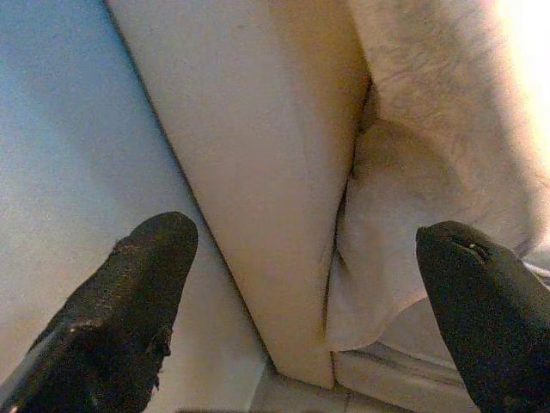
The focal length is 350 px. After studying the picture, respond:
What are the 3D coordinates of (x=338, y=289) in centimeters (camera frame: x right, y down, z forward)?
(7.1, 9.7, 41.9)

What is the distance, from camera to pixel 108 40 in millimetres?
258

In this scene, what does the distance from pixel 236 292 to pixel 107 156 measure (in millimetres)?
294

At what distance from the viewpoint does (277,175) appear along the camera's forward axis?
0.976 feet

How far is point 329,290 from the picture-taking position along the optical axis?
0.429 m

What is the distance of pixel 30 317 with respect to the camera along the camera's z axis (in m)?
0.223

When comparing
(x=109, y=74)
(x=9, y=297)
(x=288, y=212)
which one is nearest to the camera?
(x=9, y=297)

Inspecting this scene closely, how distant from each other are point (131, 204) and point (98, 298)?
0.263 meters

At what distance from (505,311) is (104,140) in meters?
0.278

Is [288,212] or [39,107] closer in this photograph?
[39,107]

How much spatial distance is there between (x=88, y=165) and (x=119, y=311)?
0.749 ft

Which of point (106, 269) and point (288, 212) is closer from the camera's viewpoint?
point (106, 269)

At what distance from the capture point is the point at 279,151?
278 mm

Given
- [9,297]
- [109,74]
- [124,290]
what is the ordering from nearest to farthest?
[124,290] < [9,297] < [109,74]

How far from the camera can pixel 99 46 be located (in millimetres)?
251

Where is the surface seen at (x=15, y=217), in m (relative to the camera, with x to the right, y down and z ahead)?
(-0.156, 0.005, 0.207)

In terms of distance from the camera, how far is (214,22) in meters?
0.216

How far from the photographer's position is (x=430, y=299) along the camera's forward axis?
0.093 metres

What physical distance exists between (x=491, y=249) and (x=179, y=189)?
13.12 inches

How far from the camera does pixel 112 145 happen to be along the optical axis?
0.907 ft

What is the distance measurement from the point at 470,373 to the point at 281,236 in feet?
0.925

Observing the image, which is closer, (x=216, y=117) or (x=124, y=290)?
(x=124, y=290)

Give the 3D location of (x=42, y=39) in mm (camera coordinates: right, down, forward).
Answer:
(-143, -102, 210)
